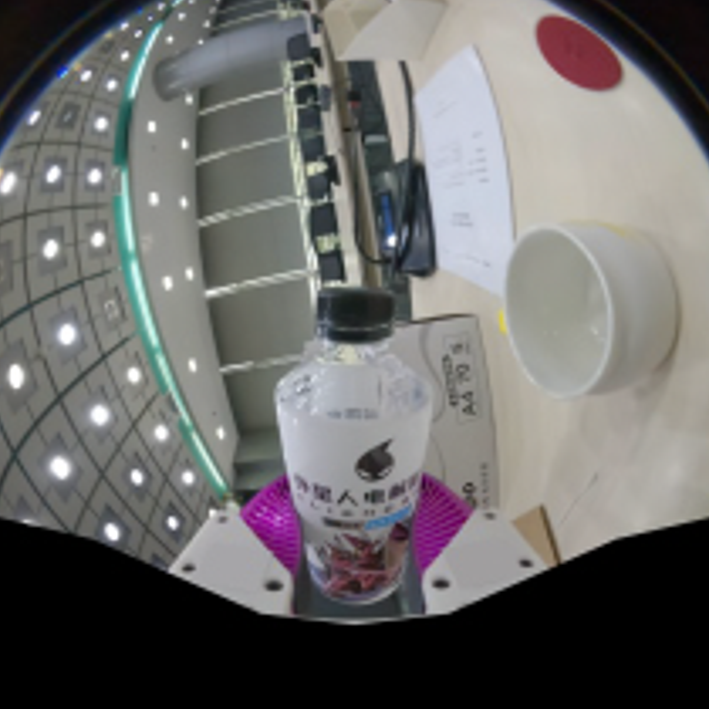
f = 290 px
- What's the straight distance from the surface at (244, 204) over to the white cup near (575, 305)? (Unit: feet) Round it. Leave out the unit.
= 18
- What distance separates the surface at (265, 342) from the camera? (Unit: feet) Round it. Leave out the unit.
= 16
- The surface at (221, 315) and the surface at (265, 342): distance? (Unit: feet) Round it. Leave out the unit.
= 3
- Estimate the distance that separates the surface at (447, 322) and the surface at (109, 315). (Unit: feet) Round it. Leave out the unit.
= 10
- Which is the far one, the surface at (109, 315) or the white cup near (575, 305)?
= surface at (109, 315)
- How much distance separates the camera from the surface at (221, 315)? (Unit: feet) Round it. Leave out the unit.
= 16
